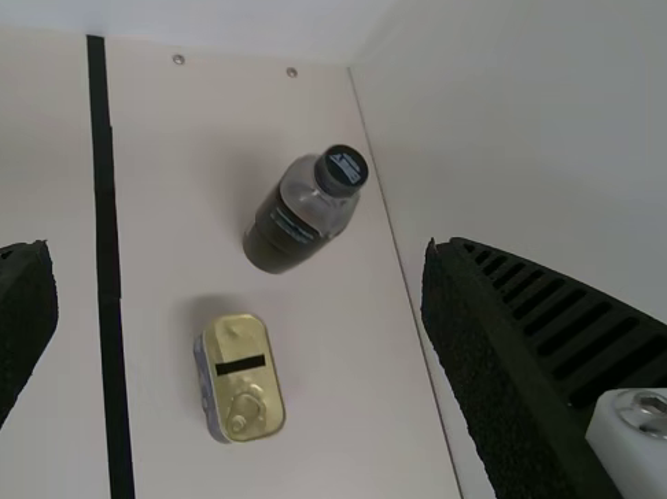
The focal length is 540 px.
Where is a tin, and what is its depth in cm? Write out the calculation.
Pixel: (242, 379)
Edges: (223, 315), (251, 440)
Span in the image = sqrt((251 - 223)**2 + (440 - 315)**2) = 128 px
True span ~ 10.0 cm
Distance = focal length * true span / span in the image = 540 * 10.0 / 128 = 42.2 cm
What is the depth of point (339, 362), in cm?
52.4
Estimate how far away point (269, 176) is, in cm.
58.6
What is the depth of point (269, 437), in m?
0.42
